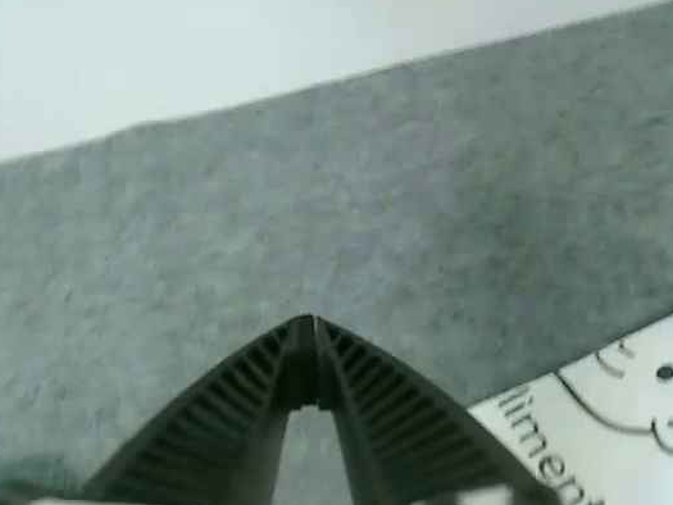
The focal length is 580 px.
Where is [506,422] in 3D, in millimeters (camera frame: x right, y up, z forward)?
(92, -92, 314)

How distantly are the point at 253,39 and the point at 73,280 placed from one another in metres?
0.203

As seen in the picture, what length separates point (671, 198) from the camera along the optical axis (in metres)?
0.353

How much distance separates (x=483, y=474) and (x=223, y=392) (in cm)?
4.7

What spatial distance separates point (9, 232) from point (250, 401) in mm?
387

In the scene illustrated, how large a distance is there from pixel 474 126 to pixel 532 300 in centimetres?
12.8

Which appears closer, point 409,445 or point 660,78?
point 409,445

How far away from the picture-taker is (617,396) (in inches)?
12.27

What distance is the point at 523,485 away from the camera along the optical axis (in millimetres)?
81

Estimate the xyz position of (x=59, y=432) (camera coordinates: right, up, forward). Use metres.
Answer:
(-0.167, -0.108, 0.358)

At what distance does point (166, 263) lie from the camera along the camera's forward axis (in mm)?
392

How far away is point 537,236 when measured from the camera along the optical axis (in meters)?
0.357

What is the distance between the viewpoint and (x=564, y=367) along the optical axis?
0.326 m

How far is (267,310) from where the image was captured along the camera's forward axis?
368mm

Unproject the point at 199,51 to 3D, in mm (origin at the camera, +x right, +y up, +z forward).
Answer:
(-92, 135, 390)

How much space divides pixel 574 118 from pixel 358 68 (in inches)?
6.16

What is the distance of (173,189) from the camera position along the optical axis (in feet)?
1.361

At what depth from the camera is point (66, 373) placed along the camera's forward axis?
1.222 ft

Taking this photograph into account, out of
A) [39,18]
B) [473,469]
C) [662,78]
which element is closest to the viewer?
[473,469]

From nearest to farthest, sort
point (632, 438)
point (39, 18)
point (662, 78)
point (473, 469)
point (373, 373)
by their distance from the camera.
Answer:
point (473, 469) < point (373, 373) < point (632, 438) < point (39, 18) < point (662, 78)

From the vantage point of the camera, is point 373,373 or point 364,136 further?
point 364,136

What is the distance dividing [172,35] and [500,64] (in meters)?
0.227

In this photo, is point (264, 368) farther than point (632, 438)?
No
